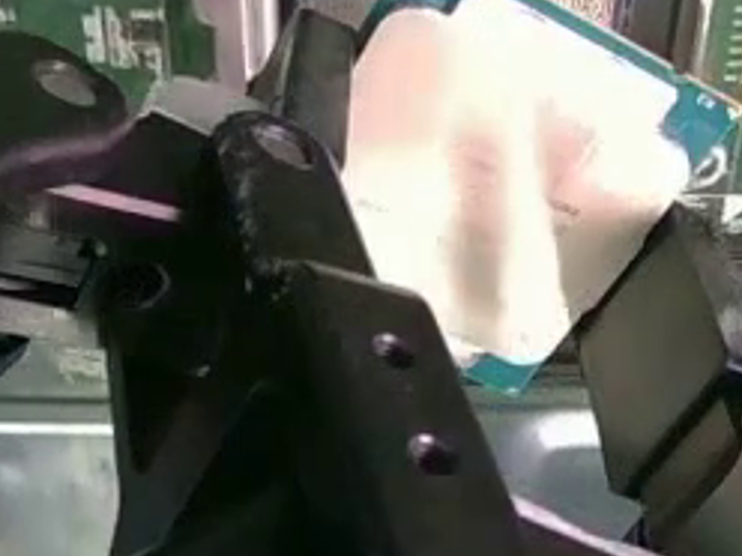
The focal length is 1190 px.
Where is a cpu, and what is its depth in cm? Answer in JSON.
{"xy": [522, 192], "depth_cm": 14.0}
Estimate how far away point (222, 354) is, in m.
0.101
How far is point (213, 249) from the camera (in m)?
0.110
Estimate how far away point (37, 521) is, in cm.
23.9
